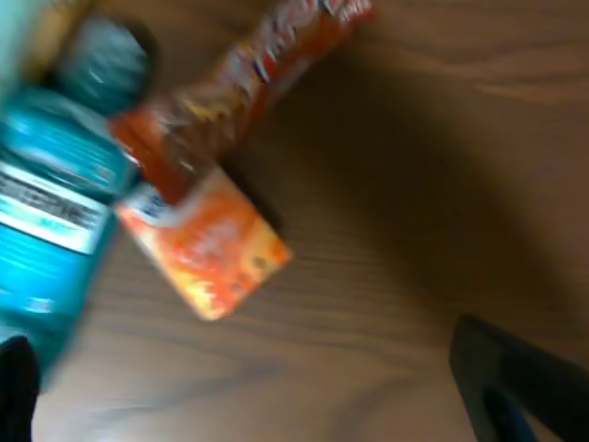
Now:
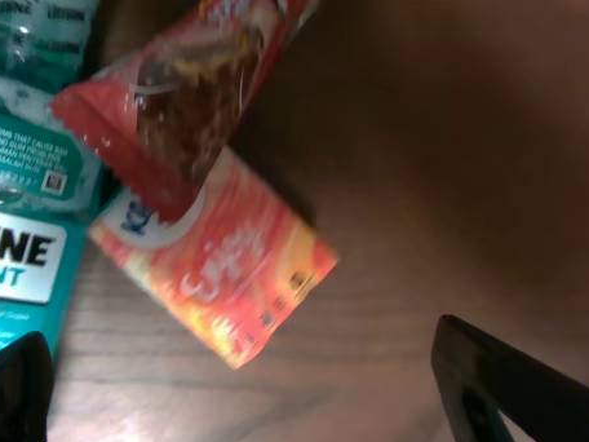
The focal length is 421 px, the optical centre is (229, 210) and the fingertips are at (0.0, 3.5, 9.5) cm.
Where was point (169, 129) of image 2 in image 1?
[180, 148]
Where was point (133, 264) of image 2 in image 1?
[147, 236]
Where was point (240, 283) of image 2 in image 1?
[220, 259]
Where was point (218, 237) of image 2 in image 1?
[208, 226]
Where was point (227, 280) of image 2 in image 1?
[211, 256]
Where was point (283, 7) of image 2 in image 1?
[265, 77]
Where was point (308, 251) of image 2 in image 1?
[270, 244]
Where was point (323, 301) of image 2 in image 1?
[281, 291]
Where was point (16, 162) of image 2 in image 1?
[83, 158]
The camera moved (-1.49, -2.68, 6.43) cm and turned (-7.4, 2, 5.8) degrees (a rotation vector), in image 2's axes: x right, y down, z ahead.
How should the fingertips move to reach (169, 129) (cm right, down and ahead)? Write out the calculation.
Match in image 1: (180, 148)
Lens distortion: small
Corrected for the turn = (180, 148) rotated by (7.4, -2, -5.8) degrees = (154, 97)
Shift in y = 97 - 129 = -32 px
Pixels from centre = 97 - 210 = -113 px
Depth = (focal length × move down - pixels from centre × move ahead) / shift = (421 × (-2.68) - (-113) × 6.43) / (-32) = (-1128.28 - (-726.59)) / (-32) = -401.69 / (-32) = 12.6 cm
Right of the camera = (x - centre x) × depth / focal length = (169 - 229) × 12.6 / 421 = -1.8 cm
Down from the camera = (y - centre y) × depth / focal length = (129 - 210) × 12.6 / 421 = -2.4 cm
From the fingertips = (right, down, depth) - fingertips = (-1.8, -2.4, 12.6) - (0.0, 3.5, 9.5) = (-1.8, -5.9, 3.1) cm
Would closing now pinch that exact spot? no
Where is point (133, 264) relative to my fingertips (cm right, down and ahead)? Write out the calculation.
Match in image 1: (147, 236)
Lens distortion: small
Corrected for the turn = (147, 236) rotated by (7.4, -2, -5.8) degrees = (132, 191)
Shift in y = 191 - 264 = -73 px
Pixels from centre = 191 - 210 = -19 px
Depth = (focal length × move down - pixels from centre × move ahead) / shift = (421 × (-2.68) - (-19) × 6.43) / (-73) = (-1128.28 - (-122.17)) / (-73) = -1006.11 / (-73) = 13.8 cm
Right of the camera = (x - centre x) × depth / focal length = (133 - 229) × 13.8 / 421 = -3.1 cm
Down from the camera = (y - centre y) × depth / focal length = (264 - 210) × 13.8 / 421 = 1.8 cm
From the fingertips = (right, down, depth) - fingertips = (-3.1, 1.8, 13.8) - (0.0, 3.5, 9.5) = (-3.1, -1.7, 4.3) cm
Would closing now pinch that exact spot? no
